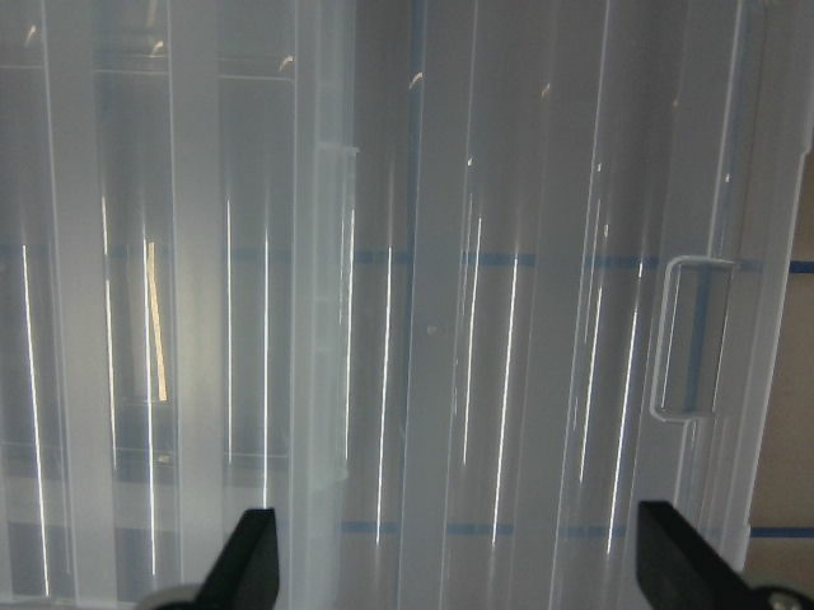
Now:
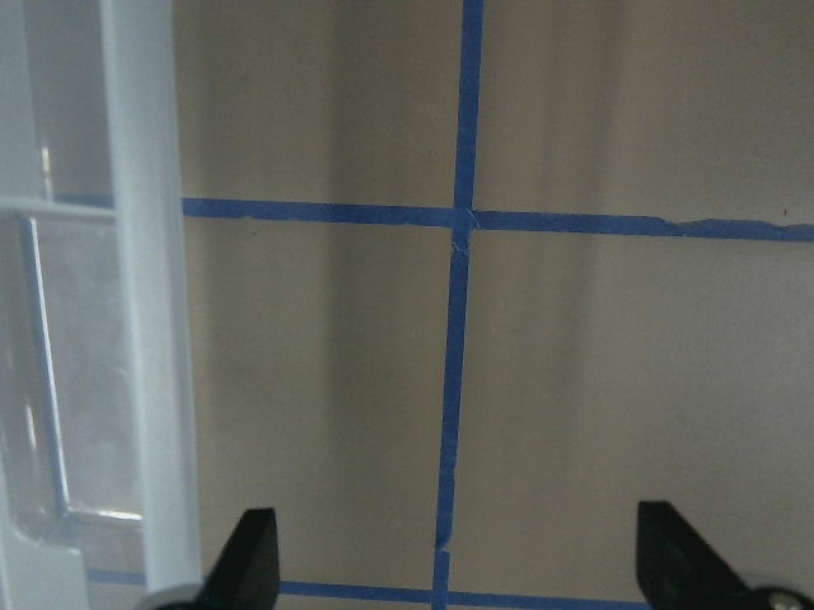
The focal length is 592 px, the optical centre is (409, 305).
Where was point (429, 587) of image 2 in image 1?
hidden
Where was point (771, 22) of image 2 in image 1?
out of view
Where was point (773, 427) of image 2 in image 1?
out of view
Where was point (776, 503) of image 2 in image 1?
out of view
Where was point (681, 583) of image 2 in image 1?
on the gripper
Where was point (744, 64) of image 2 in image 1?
out of view
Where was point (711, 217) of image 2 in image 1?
out of view
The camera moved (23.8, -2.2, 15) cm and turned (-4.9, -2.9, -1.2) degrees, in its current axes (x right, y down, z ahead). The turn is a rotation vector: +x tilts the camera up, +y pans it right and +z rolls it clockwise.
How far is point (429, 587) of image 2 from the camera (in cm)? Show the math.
In image 1: hidden, so can't triangulate
Depth by eye: about 37.7 cm
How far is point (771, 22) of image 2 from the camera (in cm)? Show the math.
In image 1: out of view, so can't triangulate
Depth by eye: about 28.4 cm
